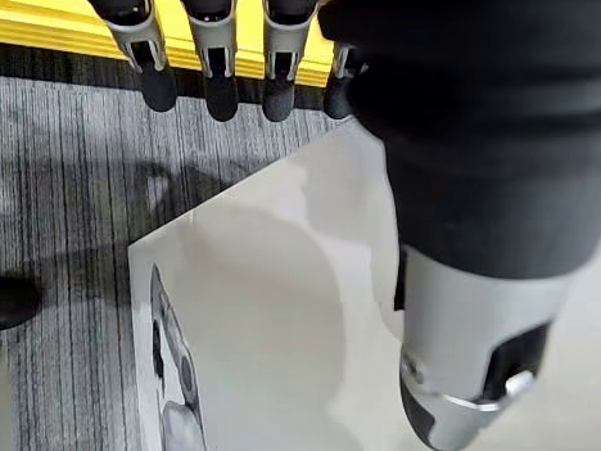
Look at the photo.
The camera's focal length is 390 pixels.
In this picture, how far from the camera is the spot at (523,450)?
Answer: 10 cm
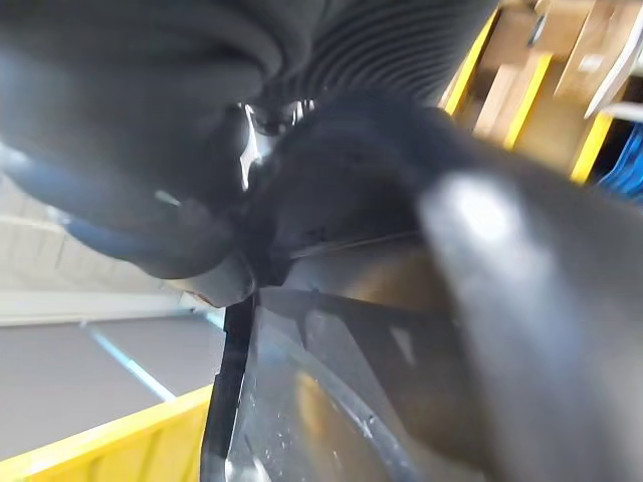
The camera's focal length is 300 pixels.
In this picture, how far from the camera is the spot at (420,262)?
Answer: 6 cm
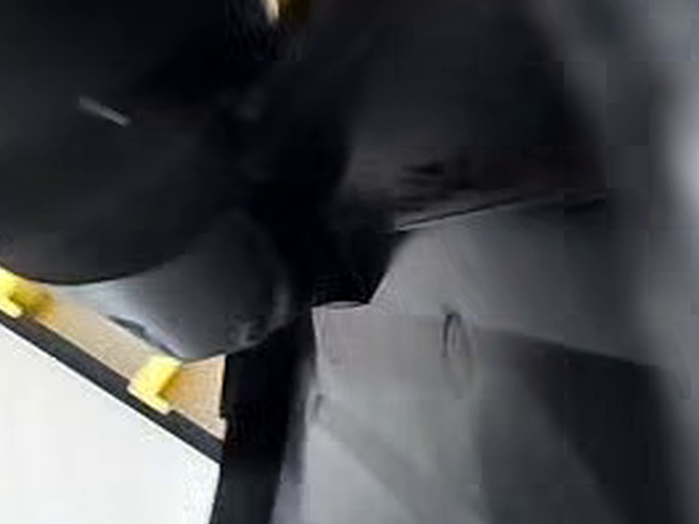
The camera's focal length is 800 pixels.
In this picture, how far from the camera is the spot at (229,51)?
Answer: 7 cm
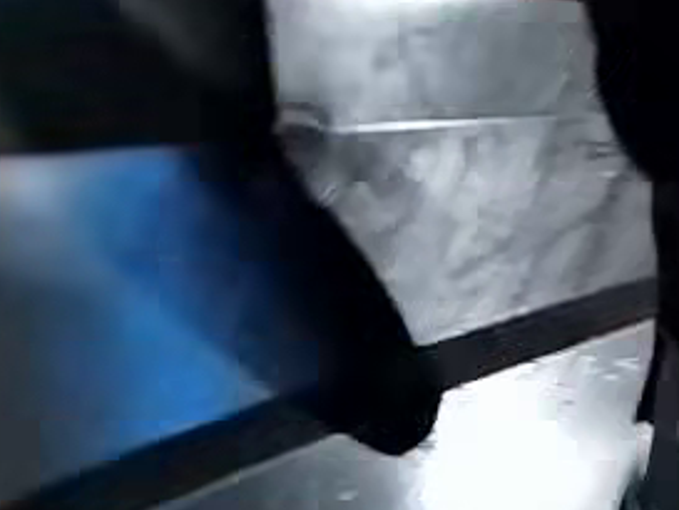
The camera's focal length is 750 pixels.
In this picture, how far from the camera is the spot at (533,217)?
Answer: 12 cm
